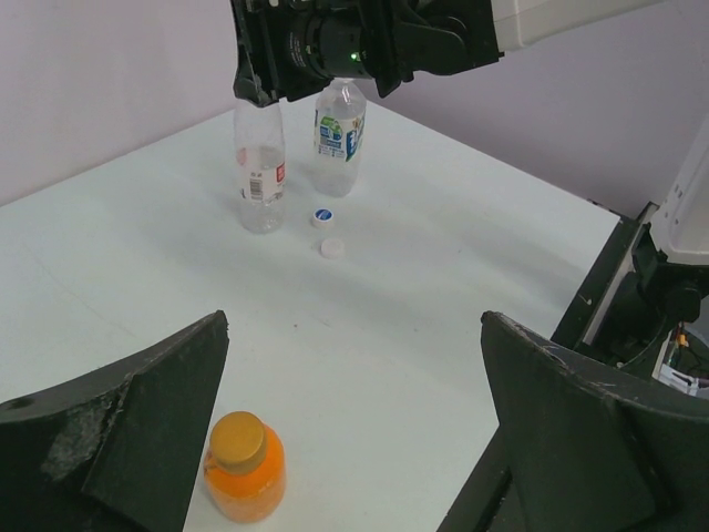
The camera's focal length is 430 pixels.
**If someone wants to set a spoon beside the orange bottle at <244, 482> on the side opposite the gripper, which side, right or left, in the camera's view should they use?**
Left.

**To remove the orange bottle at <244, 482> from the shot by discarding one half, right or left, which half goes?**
Left.

